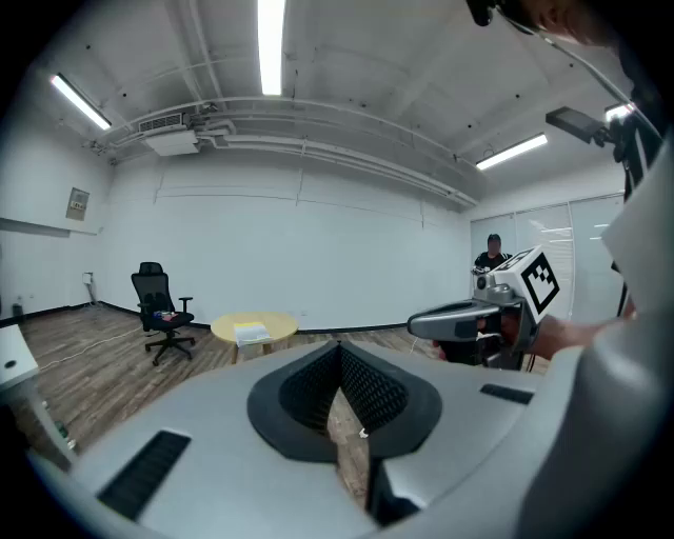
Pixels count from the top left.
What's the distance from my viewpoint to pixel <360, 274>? 2.69 metres
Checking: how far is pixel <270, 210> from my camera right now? 2.30 metres
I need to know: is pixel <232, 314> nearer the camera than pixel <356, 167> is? yes
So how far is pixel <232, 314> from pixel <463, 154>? 4.37 metres
